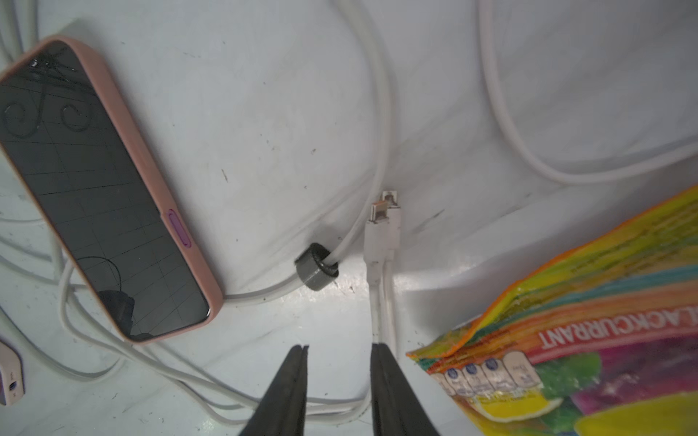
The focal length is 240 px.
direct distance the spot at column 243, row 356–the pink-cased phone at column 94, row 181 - 12.7 cm
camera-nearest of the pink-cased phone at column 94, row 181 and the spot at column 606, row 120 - the spot at column 606, row 120
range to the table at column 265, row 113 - 11.3 cm
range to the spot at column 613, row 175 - 9.1 cm
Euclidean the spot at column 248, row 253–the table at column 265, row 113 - 7.0 cm
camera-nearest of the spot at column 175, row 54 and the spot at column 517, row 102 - the spot at column 517, row 102
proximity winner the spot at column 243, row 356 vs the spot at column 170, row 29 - the spot at column 170, row 29
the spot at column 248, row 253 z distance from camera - 13.7 cm
